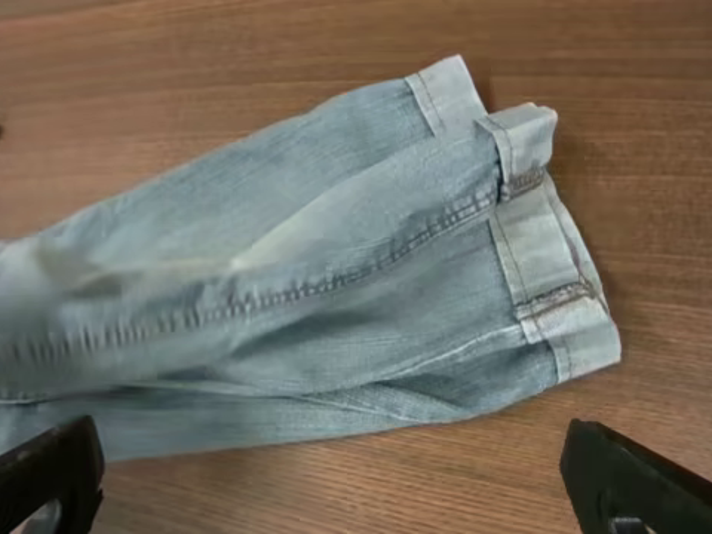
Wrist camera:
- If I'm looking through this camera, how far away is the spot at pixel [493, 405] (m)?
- The spot at pixel [493, 405] sits about 0.241 m away.
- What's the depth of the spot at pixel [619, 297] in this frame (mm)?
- 246 mm.
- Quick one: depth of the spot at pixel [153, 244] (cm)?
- Its depth is about 32.8 cm.
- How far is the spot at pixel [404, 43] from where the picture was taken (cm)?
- 32.4 cm, roughly.
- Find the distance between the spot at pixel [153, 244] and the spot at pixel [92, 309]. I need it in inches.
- 2.7 in or so.
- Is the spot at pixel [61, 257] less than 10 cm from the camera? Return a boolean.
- false
